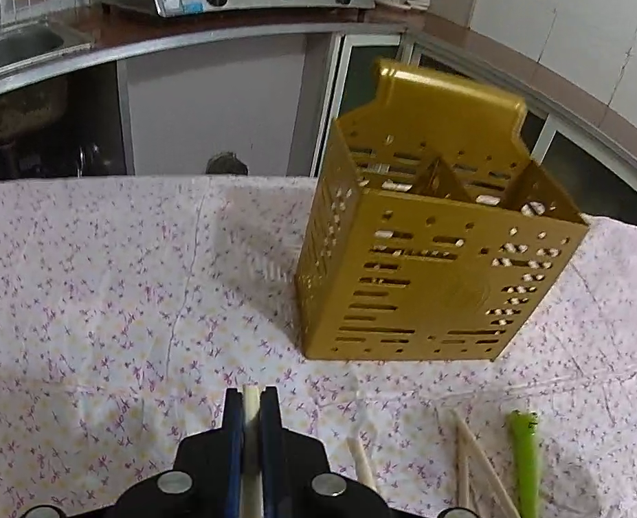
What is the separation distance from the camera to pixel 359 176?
189 mm

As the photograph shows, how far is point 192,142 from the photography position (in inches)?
39.13

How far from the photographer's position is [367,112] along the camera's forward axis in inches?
9.19

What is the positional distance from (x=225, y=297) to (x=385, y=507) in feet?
0.744

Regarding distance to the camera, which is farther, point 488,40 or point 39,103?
point 488,40

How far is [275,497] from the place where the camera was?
7.3 cm

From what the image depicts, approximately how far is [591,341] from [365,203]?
302 millimetres

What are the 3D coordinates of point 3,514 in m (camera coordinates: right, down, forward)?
(-0.158, 0.131, 0.143)

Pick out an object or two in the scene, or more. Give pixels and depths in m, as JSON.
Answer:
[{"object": "green frog-headed utensil", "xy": [525, 464], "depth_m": 0.232}, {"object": "table", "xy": [9, 341], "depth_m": 0.217}]

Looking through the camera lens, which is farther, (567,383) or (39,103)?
(39,103)

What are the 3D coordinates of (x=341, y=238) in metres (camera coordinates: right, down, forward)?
(0.011, -0.010, 0.211)

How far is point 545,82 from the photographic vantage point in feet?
3.709

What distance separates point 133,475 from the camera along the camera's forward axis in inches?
7.26

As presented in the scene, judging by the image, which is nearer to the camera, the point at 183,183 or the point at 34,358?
the point at 34,358

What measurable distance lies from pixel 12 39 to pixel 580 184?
151.5 centimetres

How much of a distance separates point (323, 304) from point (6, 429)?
0.198m

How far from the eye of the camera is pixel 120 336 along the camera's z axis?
0.241 metres

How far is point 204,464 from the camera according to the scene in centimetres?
8.1
